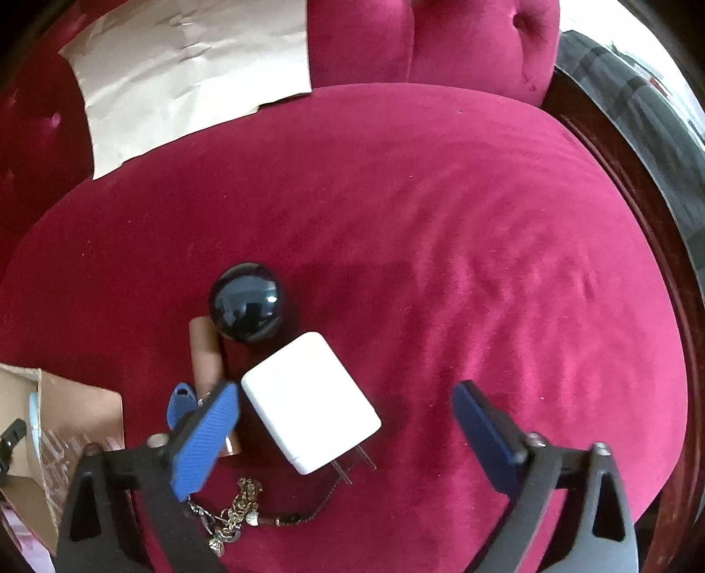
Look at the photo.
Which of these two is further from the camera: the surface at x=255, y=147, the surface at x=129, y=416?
The surface at x=255, y=147.

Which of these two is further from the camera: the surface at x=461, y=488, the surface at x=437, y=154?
The surface at x=437, y=154.

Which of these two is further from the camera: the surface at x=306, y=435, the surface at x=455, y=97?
The surface at x=455, y=97.

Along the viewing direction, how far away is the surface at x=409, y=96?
About 234 mm.

